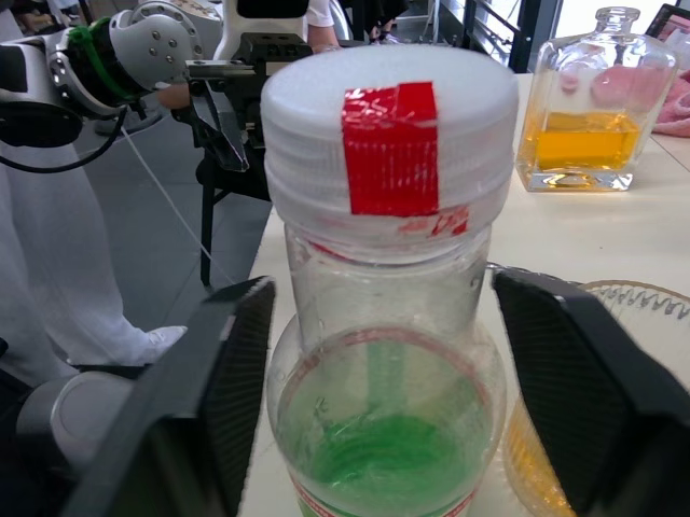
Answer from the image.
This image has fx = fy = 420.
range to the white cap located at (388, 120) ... 5.5 centimetres.
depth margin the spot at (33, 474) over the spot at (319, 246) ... 27.0 centimetres.
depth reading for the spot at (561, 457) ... 7.6 centimetres.
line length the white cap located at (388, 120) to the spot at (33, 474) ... 43.2 centimetres.
